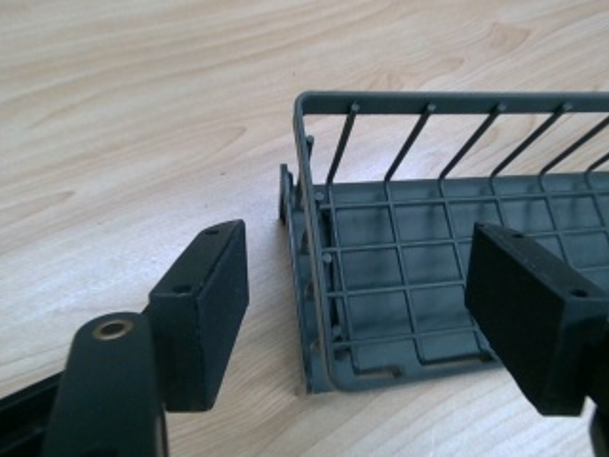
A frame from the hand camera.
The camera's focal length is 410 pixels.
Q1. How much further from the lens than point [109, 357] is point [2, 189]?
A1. 15.2 cm

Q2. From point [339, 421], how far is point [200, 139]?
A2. 16.8 cm

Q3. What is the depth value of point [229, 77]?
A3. 25.8 cm

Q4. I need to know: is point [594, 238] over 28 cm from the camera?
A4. no

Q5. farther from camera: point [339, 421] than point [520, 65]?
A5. no

